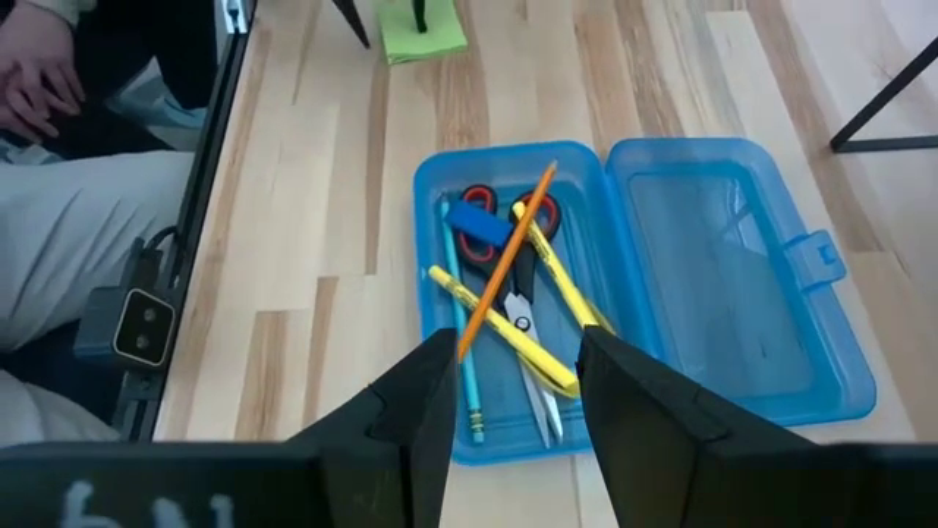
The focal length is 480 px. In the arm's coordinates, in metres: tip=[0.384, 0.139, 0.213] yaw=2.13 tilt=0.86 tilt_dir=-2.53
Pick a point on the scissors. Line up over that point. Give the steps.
Scissors: at (479, 254)
Spot straight below the gripper: (514, 456)
Error right in the image ≈ -0.021 m
Error up in the image ≈ 0.138 m
Image right, in the arm's axes = (cos(yaw), sin(yaw)) = (cos(2.13), sin(2.13)) = (-0.531, 0.848)
Image up, in the arm's axes = (-sin(yaw), cos(yaw)) = (-0.848, -0.531)
Move = error right × image right + error up × image up = -0.021 × (-0.531, 0.848) + 0.138 × (-0.848, -0.531) = (-0.106, -0.091) m
Goal = tip + move = (0.384, 0.139) + (-0.106, -0.091) = (0.278, 0.048) m
Length of the move = √((-0.106)² + (-0.091)²) = 0.140 m
Lined up already (within 0.02 m)? 0.140 ≥ 0.02, so no
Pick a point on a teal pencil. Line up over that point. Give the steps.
Teal pencil: at (471, 383)
Spot straight below the gripper: (514, 456)
Error right in the image ≈ -0.027 m
Error up in the image ≈ 0.045 m
Image right, in the arm's axes = (cos(yaw), sin(yaw)) = (cos(2.13), sin(2.13)) = (-0.531, 0.848)
Image up, in the arm's axes = (-sin(yaw), cos(yaw)) = (-0.848, -0.531)
Move = error right × image right + error up × image up = -0.027 × (-0.531, 0.848) + 0.045 × (-0.848, -0.531) = (-0.024, -0.047) m
Goal = tip + move = (0.384, 0.139) + (-0.024, -0.047) = (0.360, 0.092) m
Length of the move = √((-0.024)² + (-0.047)²) = 0.053 m
Lined up already (within 0.02 m)? 0.053 ≥ 0.02, so no
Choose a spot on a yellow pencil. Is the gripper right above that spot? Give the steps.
Yellow pencil: at (562, 376)
Spot straight below the gripper: (514, 456)
Error right in the image ≈ 0.032 m
Error up in the image ≈ 0.047 m
Image right, in the arm's axes = (cos(yaw), sin(yaw)) = (cos(2.13), sin(2.13)) = (-0.531, 0.848)
Image up, in the arm's axes = (-sin(yaw), cos(yaw)) = (-0.848, -0.531)
Move = error right × image right + error up × image up = 0.032 × (-0.531, 0.848) + 0.047 × (-0.848, -0.531) = (-0.057, 0.002) m
Goal = tip + move = (0.384, 0.139) + (-0.057, 0.002) = (0.327, 0.141) m
Length of the move = √((-0.057)² + 0.002²) = 0.057 m
Lined up (within 0.02 m)? 0.057 ≥ 0.02, so no
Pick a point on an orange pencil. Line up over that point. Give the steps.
Orange pencil: at (519, 233)
Spot straight below the gripper: (514, 456)
Error right in the image ≈ 0.008 m
Error up in the image ≈ 0.148 m
Image right, in the arm's axes = (cos(yaw), sin(yaw)) = (cos(2.13), sin(2.13)) = (-0.531, 0.848)
Image up, in the arm's axes = (-sin(yaw), cos(yaw)) = (-0.848, -0.531)
Move = error right × image right + error up × image up = 0.008 × (-0.531, 0.848) + 0.148 × (-0.848, -0.531) = (-0.130, -0.072) m
Goal = tip + move = (0.384, 0.139) + (-0.130, -0.072) = (0.254, 0.067) m
Length of the move = √((-0.130)² + (-0.072)²) = 0.149 m
Lined up already (within 0.02 m)? 0.149 ≥ 0.02, so no
